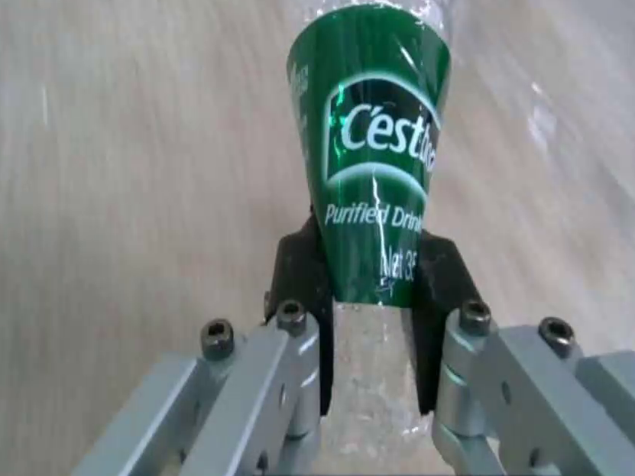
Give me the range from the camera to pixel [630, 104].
38.6cm

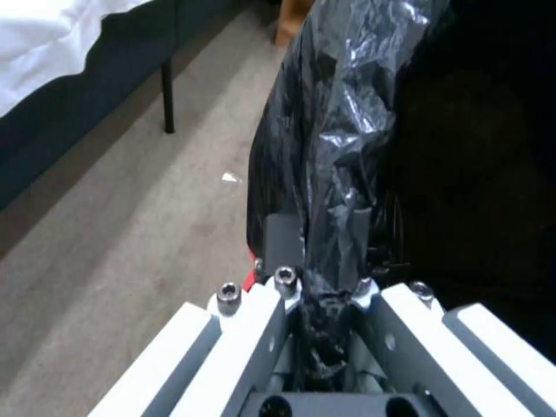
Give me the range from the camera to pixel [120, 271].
54.7cm

